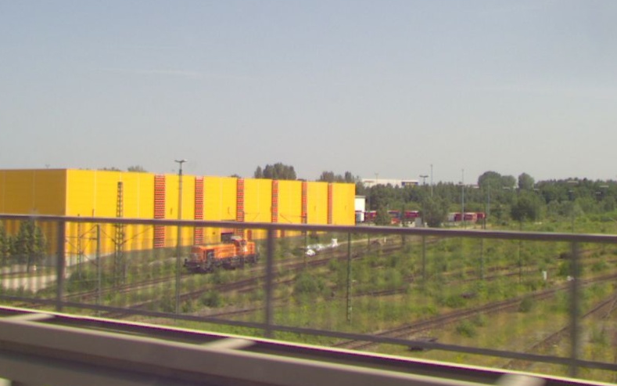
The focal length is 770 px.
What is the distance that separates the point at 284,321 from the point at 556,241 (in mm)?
53362

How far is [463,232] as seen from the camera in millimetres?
5778

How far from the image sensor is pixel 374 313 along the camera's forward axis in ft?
219

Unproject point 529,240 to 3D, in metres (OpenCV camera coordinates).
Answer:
(1.56, 0.32, 5.54)

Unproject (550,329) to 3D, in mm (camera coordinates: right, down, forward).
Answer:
(19047, 10301, 62276)

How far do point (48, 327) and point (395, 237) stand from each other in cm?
5728

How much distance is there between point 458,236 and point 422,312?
64.9 m

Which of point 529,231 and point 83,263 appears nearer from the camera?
point 529,231

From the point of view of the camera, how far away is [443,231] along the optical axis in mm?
5859

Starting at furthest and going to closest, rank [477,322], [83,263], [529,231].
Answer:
[477,322] → [83,263] → [529,231]

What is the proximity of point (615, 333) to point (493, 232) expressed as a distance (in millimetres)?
61592

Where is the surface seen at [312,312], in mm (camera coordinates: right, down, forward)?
(265, 9445, 64066)

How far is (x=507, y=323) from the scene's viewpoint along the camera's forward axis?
64748 mm

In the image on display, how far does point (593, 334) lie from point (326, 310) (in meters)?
20.6

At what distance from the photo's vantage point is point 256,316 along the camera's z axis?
60997 millimetres

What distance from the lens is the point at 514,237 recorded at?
5556 millimetres

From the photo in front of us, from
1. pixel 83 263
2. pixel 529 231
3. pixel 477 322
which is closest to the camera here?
pixel 529 231

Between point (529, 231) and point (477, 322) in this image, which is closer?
point (529, 231)

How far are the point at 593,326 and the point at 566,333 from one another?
12.3ft

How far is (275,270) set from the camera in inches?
259

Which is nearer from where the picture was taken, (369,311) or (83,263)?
(83,263)

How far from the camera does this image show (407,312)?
225ft

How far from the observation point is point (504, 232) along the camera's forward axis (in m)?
5.67
